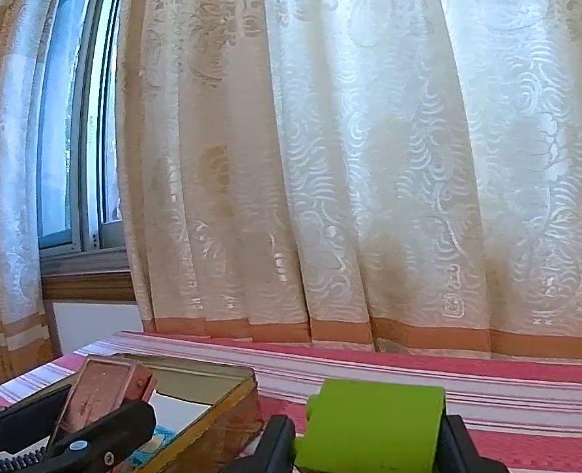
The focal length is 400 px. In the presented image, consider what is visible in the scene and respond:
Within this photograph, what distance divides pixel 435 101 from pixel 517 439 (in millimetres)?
365

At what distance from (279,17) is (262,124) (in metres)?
0.156

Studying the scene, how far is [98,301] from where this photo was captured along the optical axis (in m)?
0.830

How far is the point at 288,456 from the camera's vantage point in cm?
9.5

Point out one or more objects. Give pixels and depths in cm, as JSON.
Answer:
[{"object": "lime green toy block", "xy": [372, 437], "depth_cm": 9.3}]

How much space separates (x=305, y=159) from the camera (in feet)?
1.620

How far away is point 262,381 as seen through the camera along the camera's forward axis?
17.26 inches

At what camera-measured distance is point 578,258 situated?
0.377 metres

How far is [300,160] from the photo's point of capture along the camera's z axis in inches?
19.57

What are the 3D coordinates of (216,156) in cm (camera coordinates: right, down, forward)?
(-11.1, -12.1, 58.3)

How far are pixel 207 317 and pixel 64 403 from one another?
0.466m

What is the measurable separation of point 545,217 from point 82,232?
985mm

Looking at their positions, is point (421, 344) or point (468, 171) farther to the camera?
point (421, 344)

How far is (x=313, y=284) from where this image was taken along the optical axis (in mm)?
528

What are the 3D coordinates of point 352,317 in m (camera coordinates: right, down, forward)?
(0.080, 0.106, 0.511)

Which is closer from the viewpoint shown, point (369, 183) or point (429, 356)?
point (429, 356)

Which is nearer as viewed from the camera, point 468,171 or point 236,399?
point 236,399

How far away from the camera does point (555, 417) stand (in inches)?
10.85
